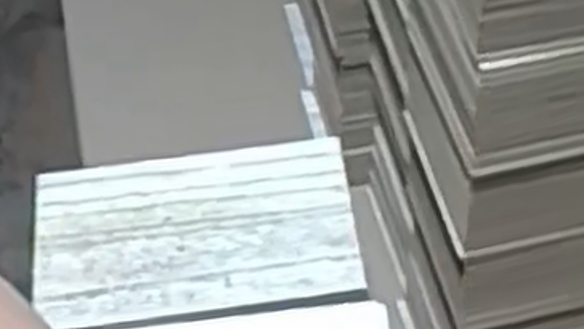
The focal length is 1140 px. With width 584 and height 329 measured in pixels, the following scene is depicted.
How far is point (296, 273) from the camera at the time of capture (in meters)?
0.56

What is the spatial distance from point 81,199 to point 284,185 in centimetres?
10.5

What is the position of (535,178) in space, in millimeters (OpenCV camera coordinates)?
(109, 6, 508)

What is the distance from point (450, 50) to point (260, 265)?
14.9 cm

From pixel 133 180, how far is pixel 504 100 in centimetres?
21.9

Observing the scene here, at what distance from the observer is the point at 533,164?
50.1 cm

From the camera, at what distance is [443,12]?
0.49 meters

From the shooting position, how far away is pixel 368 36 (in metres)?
0.70

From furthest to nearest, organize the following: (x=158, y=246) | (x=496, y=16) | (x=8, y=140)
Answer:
(x=8, y=140), (x=158, y=246), (x=496, y=16)

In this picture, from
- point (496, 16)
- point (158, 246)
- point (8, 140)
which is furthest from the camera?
point (8, 140)

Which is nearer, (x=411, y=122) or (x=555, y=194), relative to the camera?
(x=555, y=194)

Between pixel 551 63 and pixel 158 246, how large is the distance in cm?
22.3

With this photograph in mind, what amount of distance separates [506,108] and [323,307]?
13.8cm

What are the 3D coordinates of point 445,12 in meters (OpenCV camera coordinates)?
(0.066, -0.066, 0.488)

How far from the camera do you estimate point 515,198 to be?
0.51m

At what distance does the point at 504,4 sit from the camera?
0.43 m

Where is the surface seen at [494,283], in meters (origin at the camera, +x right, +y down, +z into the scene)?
(0.101, 0.059, 0.567)

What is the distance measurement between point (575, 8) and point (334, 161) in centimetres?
19.0

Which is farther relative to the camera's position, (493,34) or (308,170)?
(308,170)

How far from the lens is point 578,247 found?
1.836ft

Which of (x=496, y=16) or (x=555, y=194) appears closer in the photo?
(x=496, y=16)

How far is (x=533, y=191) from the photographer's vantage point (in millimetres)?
514

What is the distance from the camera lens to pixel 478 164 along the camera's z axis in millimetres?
492
